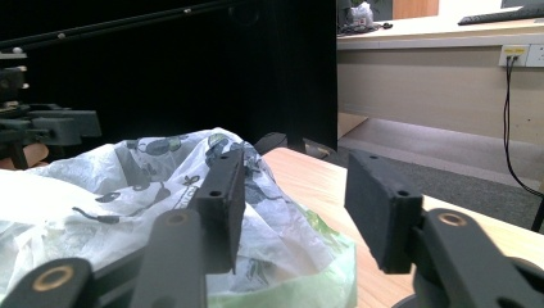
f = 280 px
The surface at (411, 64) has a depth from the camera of 1.42 m.
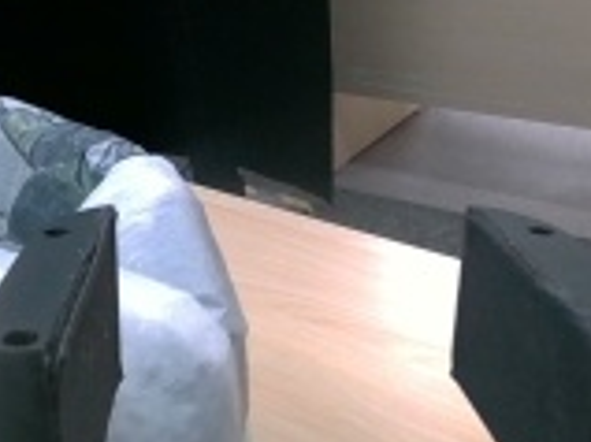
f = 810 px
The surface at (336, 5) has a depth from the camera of 1.86 m.
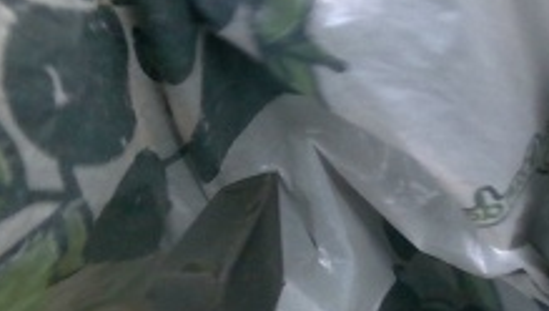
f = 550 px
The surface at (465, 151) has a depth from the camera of 0.10 m.
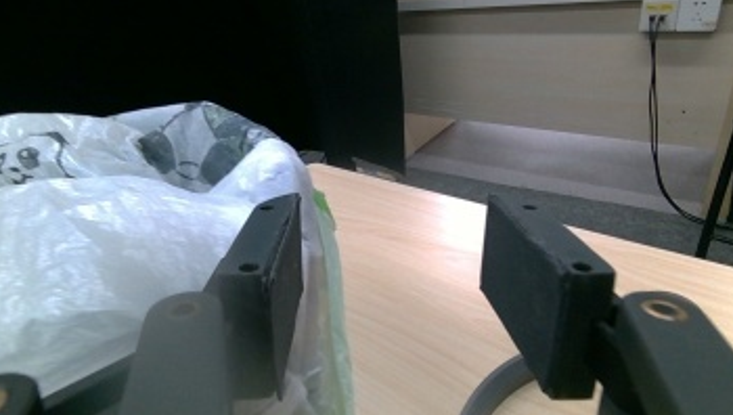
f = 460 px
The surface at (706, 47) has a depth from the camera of 1.22 m.
